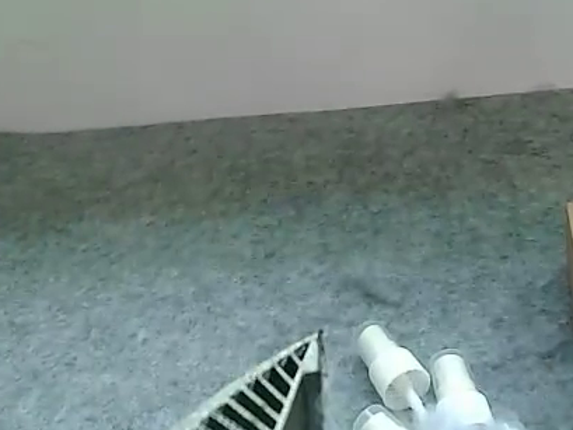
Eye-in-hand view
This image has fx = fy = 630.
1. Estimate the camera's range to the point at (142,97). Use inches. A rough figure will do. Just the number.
20
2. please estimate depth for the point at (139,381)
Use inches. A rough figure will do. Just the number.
12
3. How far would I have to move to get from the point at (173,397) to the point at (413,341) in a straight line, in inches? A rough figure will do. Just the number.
5
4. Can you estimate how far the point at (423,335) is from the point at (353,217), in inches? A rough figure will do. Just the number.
4
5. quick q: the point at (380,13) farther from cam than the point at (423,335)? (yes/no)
Yes
